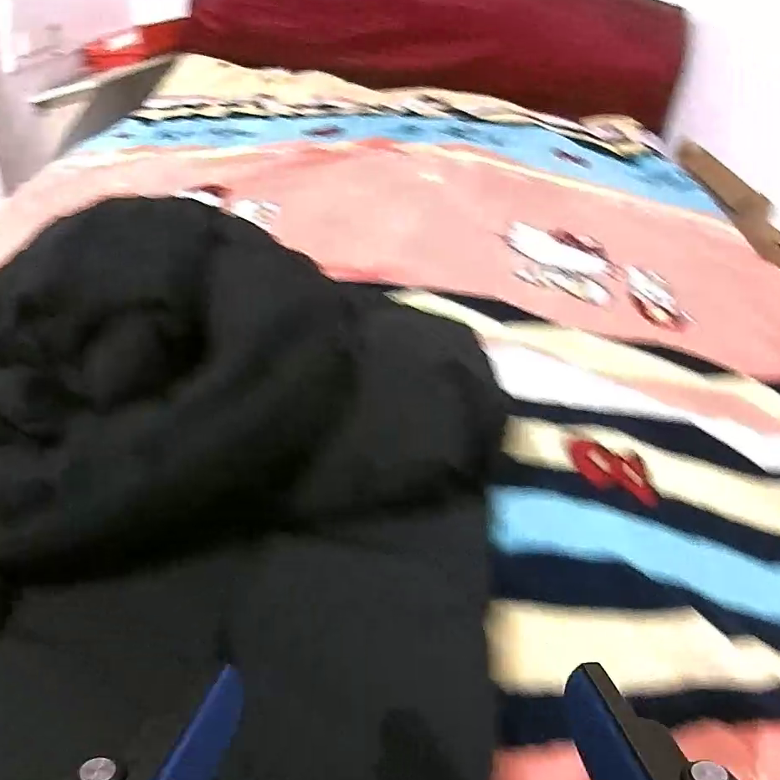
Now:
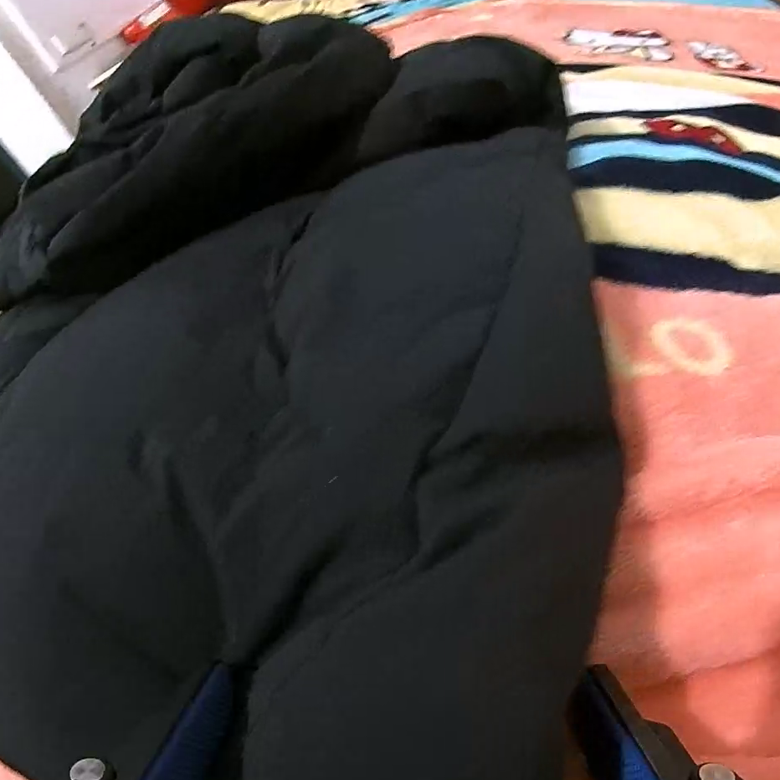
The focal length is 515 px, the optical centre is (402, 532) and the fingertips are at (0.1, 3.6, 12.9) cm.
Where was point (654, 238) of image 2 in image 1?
[549, 681]
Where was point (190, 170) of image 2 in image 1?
[123, 520]
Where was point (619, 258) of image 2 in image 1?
[519, 714]
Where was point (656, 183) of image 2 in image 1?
[565, 595]
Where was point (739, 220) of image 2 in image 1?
[623, 644]
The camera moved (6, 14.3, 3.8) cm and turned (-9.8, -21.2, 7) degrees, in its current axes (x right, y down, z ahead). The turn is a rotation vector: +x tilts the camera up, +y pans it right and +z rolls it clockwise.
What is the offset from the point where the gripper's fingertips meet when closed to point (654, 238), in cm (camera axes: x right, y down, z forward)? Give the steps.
Same point in image 1: (549, 681)
Lens distortion: too large to triangulate
Depth ≈ 16.9 cm
Right of the camera ≈ 10.5 cm
Down from the camera ≈ -12.1 cm
From the fingertips = (right, down, depth) − fingertips = (10.5, -12.1, 16.9) − (0.1, 3.6, 12.9) = (10.4, -15.7, 4.0) cm
Would the fingertips close on that exact spot? no
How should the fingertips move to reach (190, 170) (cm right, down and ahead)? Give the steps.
Same point in image 1: (123, 520)
Lens distortion: too large to triangulate
Depth ≈ 19.0 cm
Right of the camera ≈ -10.4 cm
Down from the camera ≈ -17.7 cm
From the fingertips = (right, down, depth) − fingertips = (-10.4, -17.7, 19.0) − (0.1, 3.6, 12.9) = (-10.5, -21.3, 6.1) cm
Would the fingertips close on that exact spot? no
